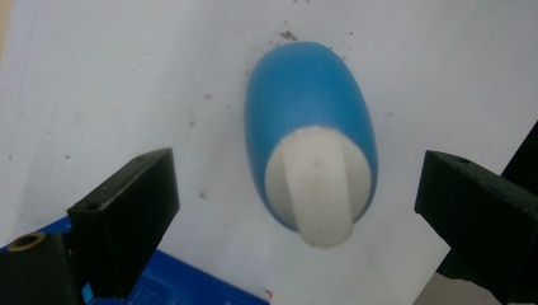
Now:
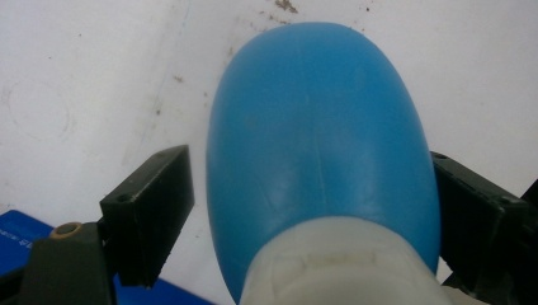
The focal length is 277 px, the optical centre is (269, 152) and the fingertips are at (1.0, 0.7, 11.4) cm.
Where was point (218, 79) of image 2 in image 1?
[240, 94]
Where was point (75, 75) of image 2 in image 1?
[129, 99]
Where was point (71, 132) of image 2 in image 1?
[125, 144]
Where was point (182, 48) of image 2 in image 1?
[210, 73]
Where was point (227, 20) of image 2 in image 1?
[244, 50]
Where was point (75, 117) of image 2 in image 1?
[128, 132]
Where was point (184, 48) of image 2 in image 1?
[212, 73]
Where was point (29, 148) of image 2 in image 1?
[92, 159]
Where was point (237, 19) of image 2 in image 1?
[252, 48]
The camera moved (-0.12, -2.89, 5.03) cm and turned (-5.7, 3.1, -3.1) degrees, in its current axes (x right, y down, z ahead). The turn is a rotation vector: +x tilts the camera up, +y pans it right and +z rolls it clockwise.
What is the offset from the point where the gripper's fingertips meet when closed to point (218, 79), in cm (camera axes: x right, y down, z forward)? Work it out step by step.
In image 1: (240, 94)
Lens distortion: small
Without the rotation = (240, 94) rotated by (5.7, -3.1, 3.1) degrees = (228, 62)
Disparity in y = 62 - 79 = -17 px
Pixels from centre = 62 - 152 = -90 px
Depth = (focal length * move down - pixels from centre * move ahead) / disparity = (277 * (-2.89) - (-90) * 5.03) / (-17) = (-800.53 - (-452.7)) / (-17) = -347.83 / (-17) = 20.5 cm
Right of the camera = (x - centre x) * depth / focal length = (218 - 269) * 20.5 / 277 = -3.8 cm
Down from the camera = (y - centre y) * depth / focal length = (79 - 152) * 20.5 / 277 = -5.4 cm
From the fingertips = (right, down, depth) - fingertips = (-3.8, -5.4, 20.5) - (1.0, 0.7, 11.4) = (-4.8, -6.1, 9.1) cm
Is that point where the fingertips would close? no
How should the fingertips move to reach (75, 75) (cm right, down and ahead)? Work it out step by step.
In image 1: (129, 99)
Lens distortion: small
Without the rotation = (129, 99) rotated by (5.7, -3.1, 3.1) degrees = (110, 59)
Disparity in x = 110 - 75 = 35 px
Pixels from centre = 110 - 269 = -159 px
Depth = (focal length * move right - pixels from centre * move ahead) / disparity = (277 * (-0.12) - (-159) * 5.03) / 35 = (-33.24 - (-799.77)) / 35 = 766.53 / 35 = 21.9 cm
Right of the camera ~ -15.5 cm
Down from the camera ~ -6.2 cm
From the fingertips = (right, down, depth) - fingertips = (-15.5, -6.2, 21.9) - (1.0, 0.7, 11.4) = (-16.5, -6.9, 10.5) cm
Is that point where the fingertips would close? no
